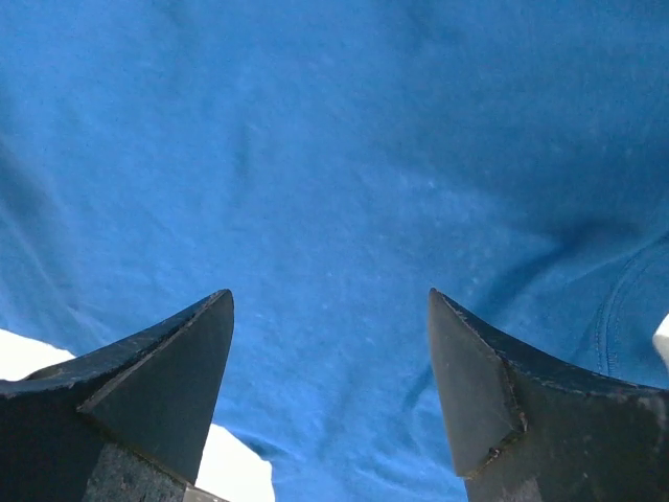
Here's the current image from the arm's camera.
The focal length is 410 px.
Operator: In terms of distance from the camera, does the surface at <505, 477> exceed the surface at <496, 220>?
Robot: no
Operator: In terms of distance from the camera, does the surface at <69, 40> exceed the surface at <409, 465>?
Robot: no
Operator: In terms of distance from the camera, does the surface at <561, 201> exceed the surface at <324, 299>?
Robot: no
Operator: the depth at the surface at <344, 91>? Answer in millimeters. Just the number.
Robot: 189
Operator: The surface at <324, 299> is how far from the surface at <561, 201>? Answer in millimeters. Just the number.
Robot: 139
